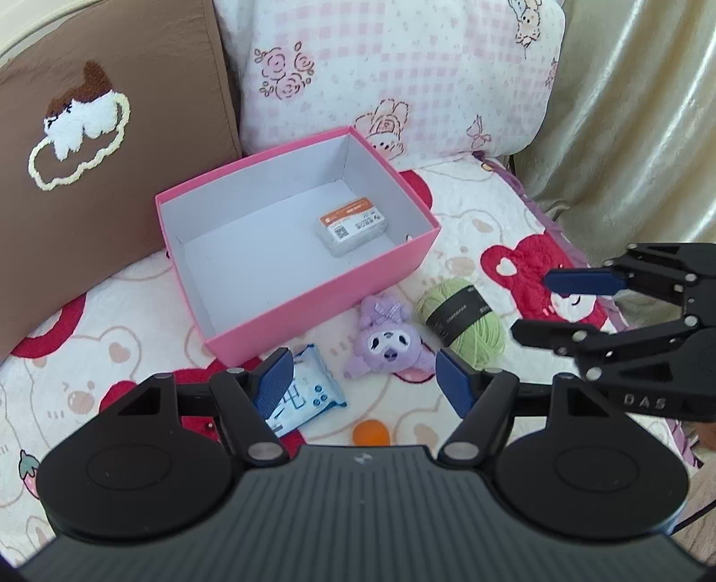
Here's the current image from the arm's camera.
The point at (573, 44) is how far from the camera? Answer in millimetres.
Roughly 533 mm.

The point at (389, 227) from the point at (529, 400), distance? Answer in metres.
Somewhere around 0.402 m.

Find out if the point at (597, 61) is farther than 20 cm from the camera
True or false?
True

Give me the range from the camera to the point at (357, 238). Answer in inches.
Approximately 17.9 in.

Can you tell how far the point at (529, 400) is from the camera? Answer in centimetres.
I'd estimate 8.9 cm.

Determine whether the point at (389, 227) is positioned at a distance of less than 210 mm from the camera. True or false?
False

